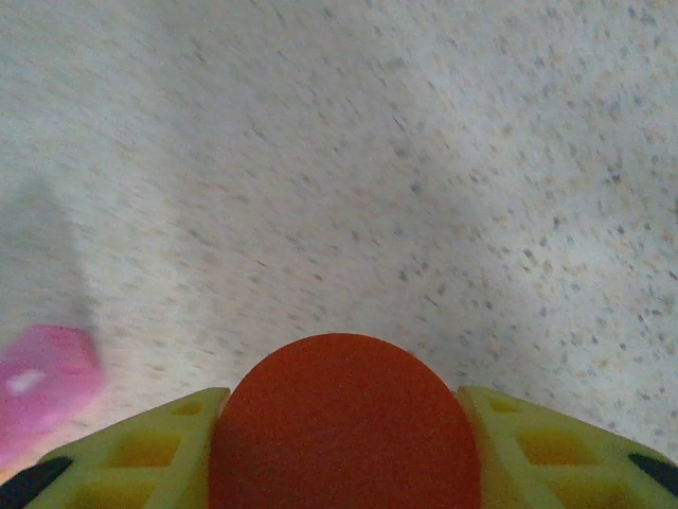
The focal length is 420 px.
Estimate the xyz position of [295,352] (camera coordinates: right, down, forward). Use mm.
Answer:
(-9, 19, 86)

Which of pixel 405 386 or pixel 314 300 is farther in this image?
pixel 314 300

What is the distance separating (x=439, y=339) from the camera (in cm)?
15.6

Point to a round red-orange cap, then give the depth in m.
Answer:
(344, 424), 0.077 m

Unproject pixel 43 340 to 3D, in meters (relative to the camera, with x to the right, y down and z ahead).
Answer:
(-0.124, 0.034, 0.172)

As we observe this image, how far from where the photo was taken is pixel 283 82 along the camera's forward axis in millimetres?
199

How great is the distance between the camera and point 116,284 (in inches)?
7.68

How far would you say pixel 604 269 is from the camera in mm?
148

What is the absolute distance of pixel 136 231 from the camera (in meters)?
0.20

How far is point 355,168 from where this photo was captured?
18.0cm

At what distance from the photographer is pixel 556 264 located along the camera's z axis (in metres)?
0.15

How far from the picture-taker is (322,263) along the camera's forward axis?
0.17 meters

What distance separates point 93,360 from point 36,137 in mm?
134

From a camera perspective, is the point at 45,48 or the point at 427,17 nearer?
the point at 427,17

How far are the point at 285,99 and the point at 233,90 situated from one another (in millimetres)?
29

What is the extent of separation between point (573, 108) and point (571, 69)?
1.8 centimetres

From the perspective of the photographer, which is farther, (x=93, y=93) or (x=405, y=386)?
(x=93, y=93)

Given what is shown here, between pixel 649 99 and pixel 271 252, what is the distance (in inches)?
6.37
